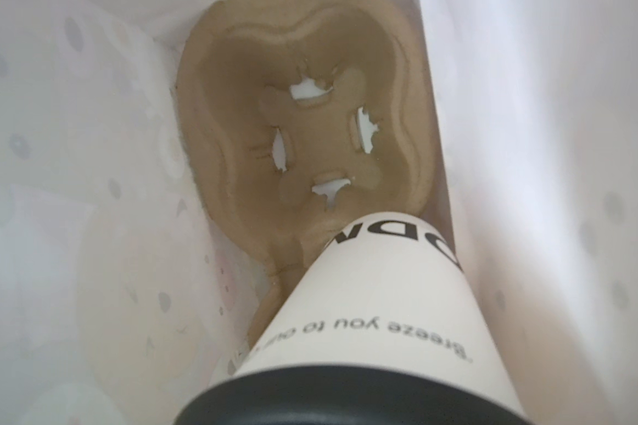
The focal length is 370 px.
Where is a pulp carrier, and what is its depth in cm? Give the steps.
Location: (296, 108)
Endpoints: (196, 183), (433, 111)
Apparent span = √((433 − 196)² + (183 − 111)²) = 248 px
Real span ≈ 11.7 cm
Depth = focal length × real span / apparent span = 370 × 11.7 / 248 = 17.5 cm
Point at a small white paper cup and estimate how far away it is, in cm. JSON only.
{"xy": [370, 308], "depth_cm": 7.7}
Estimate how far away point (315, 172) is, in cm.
19.3
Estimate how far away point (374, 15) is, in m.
0.142
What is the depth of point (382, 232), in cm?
11.7
